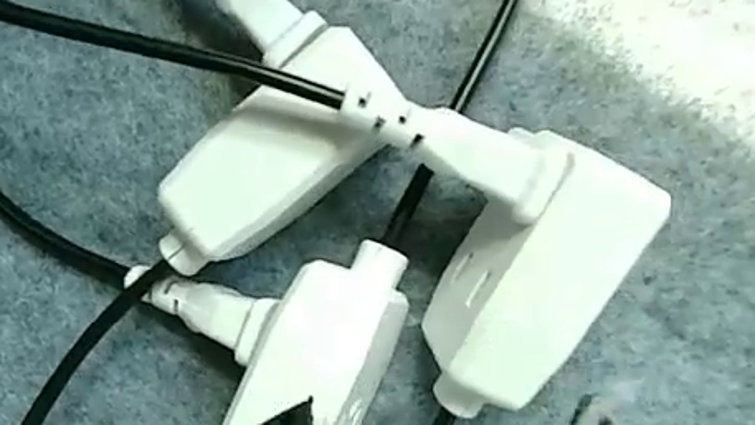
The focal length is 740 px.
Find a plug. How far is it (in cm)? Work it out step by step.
Pixel: (521, 293)
Opposite edges: (464, 415), (603, 155)
Size in pixels = √((603 − 464)² + (415 − 155)²) = 295 px
Actual size ≈ 5.4 cm
Distance = focal length × actual size ÷ size in pixels = 740 × 5.4 ÷ 295 = 13.5 cm
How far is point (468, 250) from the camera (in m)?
0.144
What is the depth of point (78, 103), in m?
0.163
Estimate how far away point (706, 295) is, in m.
0.154
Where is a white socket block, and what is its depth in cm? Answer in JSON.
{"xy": [326, 343], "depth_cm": 13.4}
